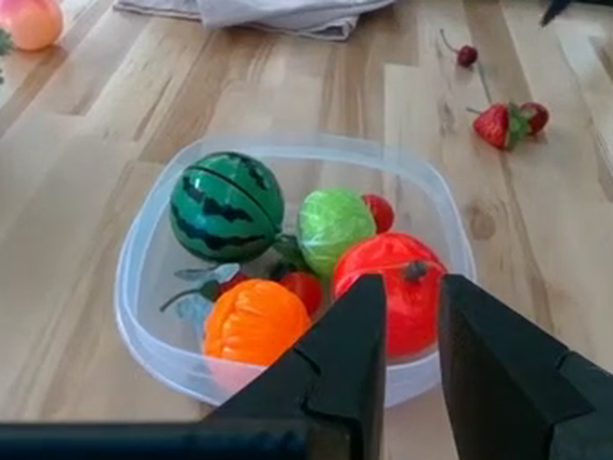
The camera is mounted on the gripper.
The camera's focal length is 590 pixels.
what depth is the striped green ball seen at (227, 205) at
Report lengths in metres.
About 0.305 m.
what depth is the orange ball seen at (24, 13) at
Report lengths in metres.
About 0.482 m.
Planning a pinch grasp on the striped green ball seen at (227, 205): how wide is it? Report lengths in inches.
About 2.3 in.
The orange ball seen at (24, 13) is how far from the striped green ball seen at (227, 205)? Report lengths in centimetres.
About 31.7 cm.
